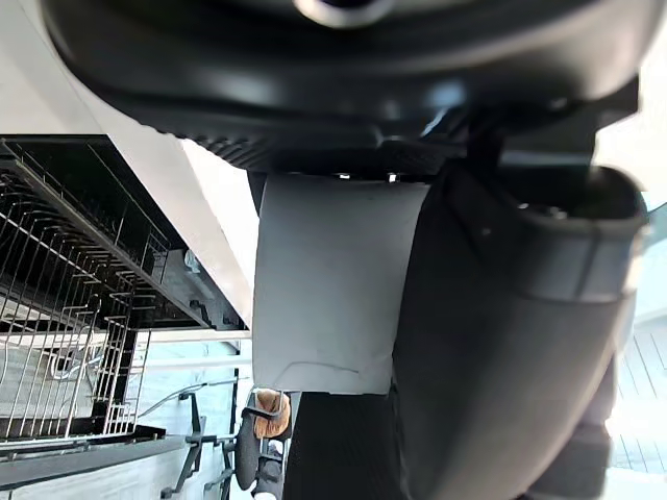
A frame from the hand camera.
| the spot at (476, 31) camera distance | 3.7 cm. |
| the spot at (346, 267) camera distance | 7.4 cm. |
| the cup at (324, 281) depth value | 7.4 cm. |
